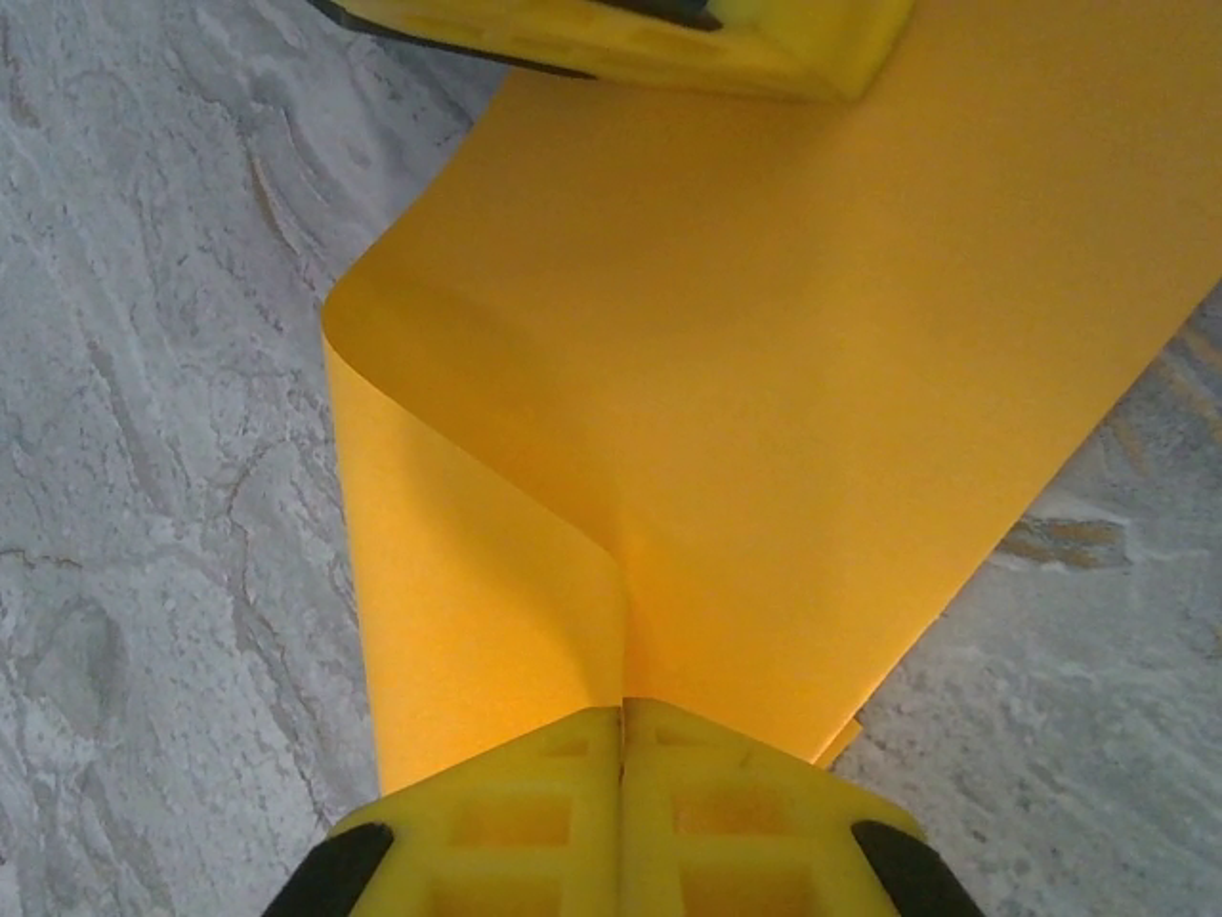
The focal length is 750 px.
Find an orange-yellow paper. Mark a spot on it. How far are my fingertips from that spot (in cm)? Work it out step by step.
Where the fingertips would meet: pixel (622, 741), depth ≈ 9.3 cm
Orange-yellow paper: pixel (707, 381), depth ≈ 10.0 cm
Forward = object depth - fingertip depth = 10.0 - 9.3 = 0.7 cm
Right of the fingertips ≈ 1.1 cm
Down from the fingertips ≈ -4.6 cm
Total distance = √(forward² + right² + down²) = √(0.7² + 1.1² + (-4.6)²) = 4.8 cm
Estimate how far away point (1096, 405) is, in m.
0.082
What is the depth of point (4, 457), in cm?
17.7
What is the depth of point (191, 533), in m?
0.148
